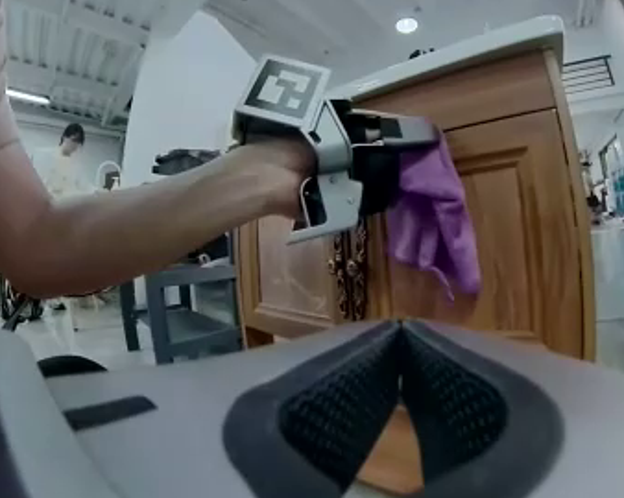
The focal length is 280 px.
Okay, how far behind the spot at pixel (x=327, y=154) does the spot at pixel (x=167, y=93) sit? Round it.
Roughly 2.7 m
Okay, how far behind the spot at pixel (x=530, y=334) does the spot at pixel (x=176, y=45) sit? Round it.
Roughly 2.8 m
Okay, how far behind the spot at pixel (x=436, y=189) does the spot at pixel (x=588, y=41) sit? Round it.
Roughly 2.7 m
Can you estimate how far the spot at pixel (x=530, y=334) is from the spot at pixel (x=176, y=45)? Round it.
Roughly 4.3 m
